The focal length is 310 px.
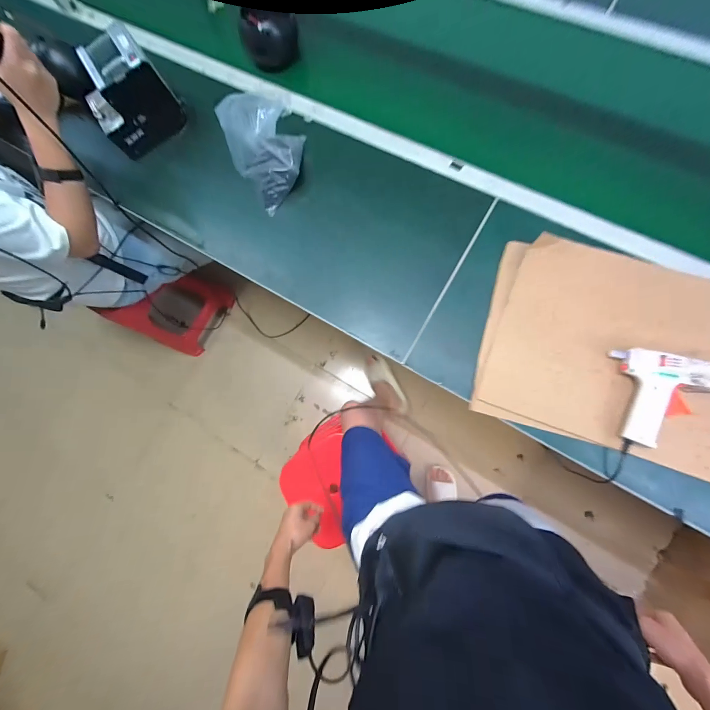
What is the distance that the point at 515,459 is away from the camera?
123.6cm

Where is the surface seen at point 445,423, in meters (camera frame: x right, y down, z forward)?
(0.370, 0.278, 1.272)

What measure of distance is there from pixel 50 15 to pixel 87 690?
2.416 metres

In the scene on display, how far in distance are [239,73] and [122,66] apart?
25.4 cm

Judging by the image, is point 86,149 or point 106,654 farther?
point 106,654

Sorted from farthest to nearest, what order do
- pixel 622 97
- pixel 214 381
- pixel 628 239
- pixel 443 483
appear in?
pixel 214 381
pixel 443 483
pixel 622 97
pixel 628 239

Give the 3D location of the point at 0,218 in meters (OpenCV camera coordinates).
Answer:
(-0.738, -0.283, 0.649)

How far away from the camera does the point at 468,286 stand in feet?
2.015

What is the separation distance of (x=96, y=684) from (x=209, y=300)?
1.805m

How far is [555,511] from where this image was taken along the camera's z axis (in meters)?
1.191

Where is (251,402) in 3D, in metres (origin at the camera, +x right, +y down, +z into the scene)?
(-0.488, 0.225, 1.475)

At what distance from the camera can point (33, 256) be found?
694mm

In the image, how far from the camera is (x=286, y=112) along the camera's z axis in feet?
2.096

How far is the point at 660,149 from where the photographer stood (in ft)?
2.094

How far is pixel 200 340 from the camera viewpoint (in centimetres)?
143.6

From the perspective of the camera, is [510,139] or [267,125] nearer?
[267,125]

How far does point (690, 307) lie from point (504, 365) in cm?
31.5

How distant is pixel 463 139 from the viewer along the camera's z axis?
2.429 feet

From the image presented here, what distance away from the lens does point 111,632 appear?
151.4 centimetres

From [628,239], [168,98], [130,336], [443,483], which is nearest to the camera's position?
[628,239]

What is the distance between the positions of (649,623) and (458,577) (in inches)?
14.78

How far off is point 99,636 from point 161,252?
1.839 m

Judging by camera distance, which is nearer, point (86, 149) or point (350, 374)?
point (86, 149)
